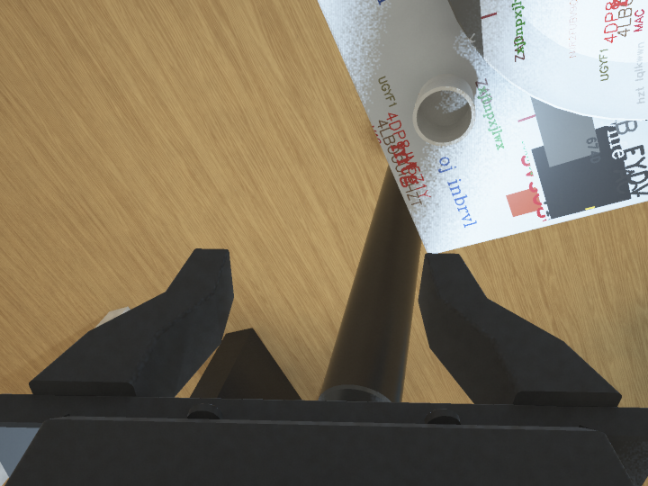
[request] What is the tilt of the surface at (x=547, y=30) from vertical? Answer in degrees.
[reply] 89°
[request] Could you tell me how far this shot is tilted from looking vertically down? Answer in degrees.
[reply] 36°
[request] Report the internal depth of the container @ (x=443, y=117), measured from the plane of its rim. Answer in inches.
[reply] 1 inch
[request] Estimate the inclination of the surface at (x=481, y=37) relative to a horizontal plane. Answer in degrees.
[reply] 35°
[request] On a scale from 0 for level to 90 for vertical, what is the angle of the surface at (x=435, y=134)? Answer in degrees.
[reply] 89°
